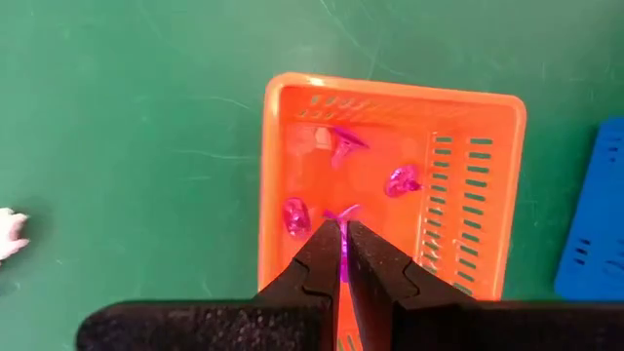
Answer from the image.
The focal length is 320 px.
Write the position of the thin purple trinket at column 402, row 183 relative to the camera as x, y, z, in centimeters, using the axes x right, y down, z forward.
(5.1, 0.3, 18.5)
